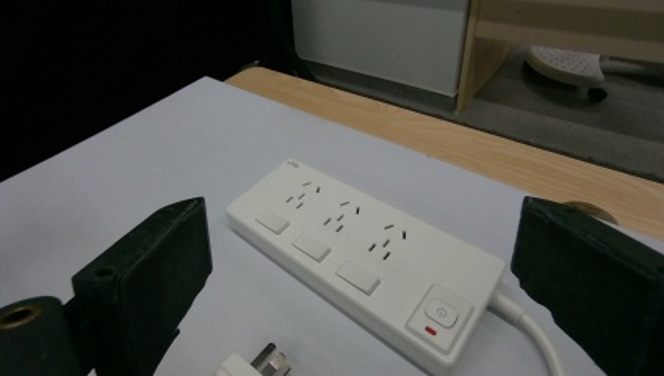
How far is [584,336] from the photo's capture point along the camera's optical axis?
73mm

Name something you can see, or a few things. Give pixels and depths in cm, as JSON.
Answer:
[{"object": "strip", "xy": [360, 259], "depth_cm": 24.6}]

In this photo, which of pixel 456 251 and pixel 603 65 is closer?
pixel 456 251

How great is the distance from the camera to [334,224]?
0.892 feet

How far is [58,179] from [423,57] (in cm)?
137.6

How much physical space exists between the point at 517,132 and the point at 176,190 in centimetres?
138.2

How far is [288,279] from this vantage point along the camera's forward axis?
0.269 meters

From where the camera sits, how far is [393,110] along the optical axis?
0.466 metres

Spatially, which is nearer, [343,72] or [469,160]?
[469,160]

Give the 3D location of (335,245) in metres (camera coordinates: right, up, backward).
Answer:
(0.003, -0.043, -0.257)

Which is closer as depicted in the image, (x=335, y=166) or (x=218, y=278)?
(x=218, y=278)

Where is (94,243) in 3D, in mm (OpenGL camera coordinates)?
(-225, -53, -321)

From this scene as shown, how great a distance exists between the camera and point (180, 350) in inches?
9.35

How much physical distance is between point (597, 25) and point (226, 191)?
129.8cm

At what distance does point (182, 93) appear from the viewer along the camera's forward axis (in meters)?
0.533

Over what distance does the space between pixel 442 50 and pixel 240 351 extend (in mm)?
1421

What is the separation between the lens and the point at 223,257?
0.293 metres

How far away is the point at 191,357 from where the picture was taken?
9.17 inches
